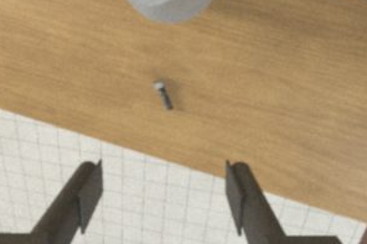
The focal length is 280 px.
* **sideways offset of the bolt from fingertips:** 0.9 centimetres to the left.
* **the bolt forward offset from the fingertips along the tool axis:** 17.4 centimetres.
